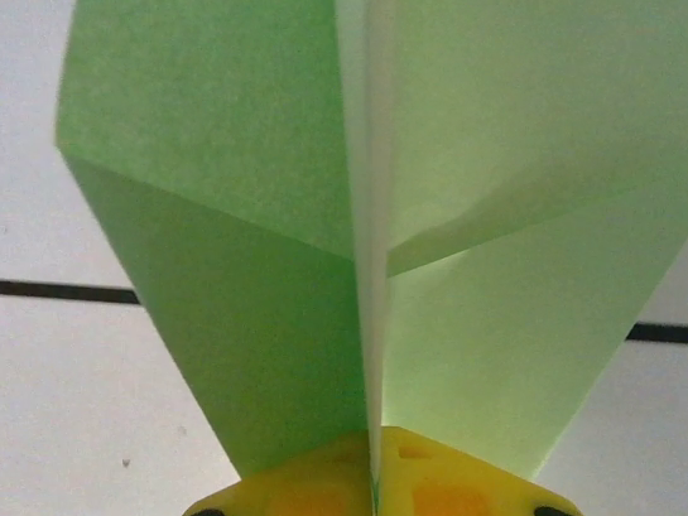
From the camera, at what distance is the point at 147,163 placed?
0.313 feet

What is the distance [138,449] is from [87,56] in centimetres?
8.8

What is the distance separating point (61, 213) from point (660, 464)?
136 mm

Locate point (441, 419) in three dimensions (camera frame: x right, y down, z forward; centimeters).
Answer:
(2.1, 3.6, 10.8)

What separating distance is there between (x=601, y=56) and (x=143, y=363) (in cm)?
11.3

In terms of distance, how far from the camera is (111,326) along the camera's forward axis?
0.114 m

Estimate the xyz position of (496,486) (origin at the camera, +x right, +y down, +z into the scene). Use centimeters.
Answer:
(2.1, 3.1, 6.7)

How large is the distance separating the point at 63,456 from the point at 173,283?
63 millimetres

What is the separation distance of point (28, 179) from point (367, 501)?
0.098 m

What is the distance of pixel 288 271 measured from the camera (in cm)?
9.4

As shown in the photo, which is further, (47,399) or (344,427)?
(47,399)

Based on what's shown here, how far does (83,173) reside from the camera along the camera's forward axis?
0.103 m

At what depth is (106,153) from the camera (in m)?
0.098

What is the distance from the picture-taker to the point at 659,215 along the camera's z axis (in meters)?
0.089

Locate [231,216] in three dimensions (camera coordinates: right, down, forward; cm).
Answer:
(-2.1, -0.8, 9.3)

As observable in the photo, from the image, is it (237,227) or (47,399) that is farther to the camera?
(47,399)

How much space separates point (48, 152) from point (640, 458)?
13.8cm

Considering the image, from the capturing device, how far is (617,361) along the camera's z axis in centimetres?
9.4

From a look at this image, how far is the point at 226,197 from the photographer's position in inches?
3.67

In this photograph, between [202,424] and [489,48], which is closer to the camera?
[489,48]

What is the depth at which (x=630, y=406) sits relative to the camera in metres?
0.095
